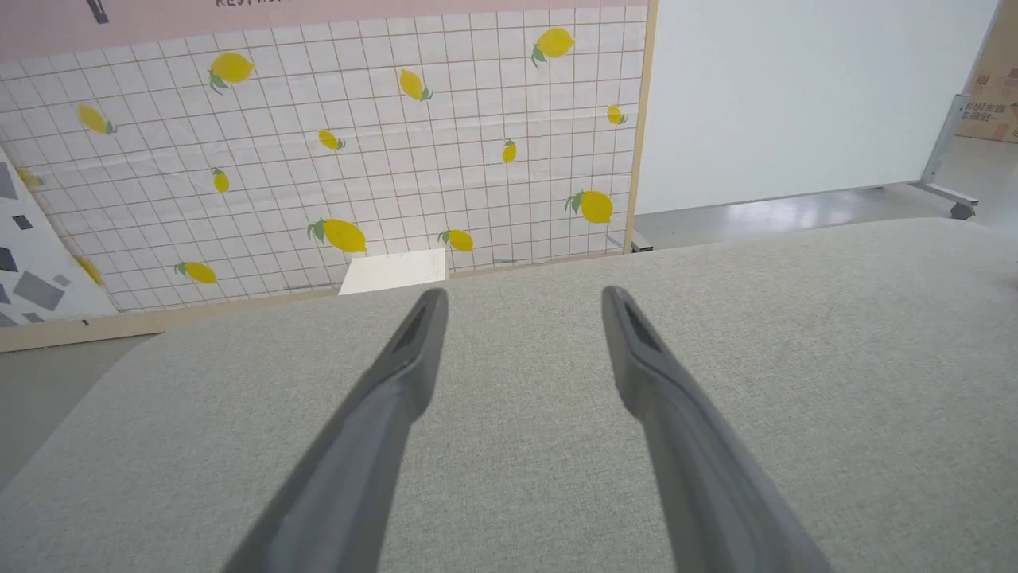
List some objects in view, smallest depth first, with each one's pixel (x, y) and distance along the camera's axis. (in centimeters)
lemon print partition panel: [196, 168], 75.8 cm
whiteboard on wheels: [747, 100], 105.6 cm

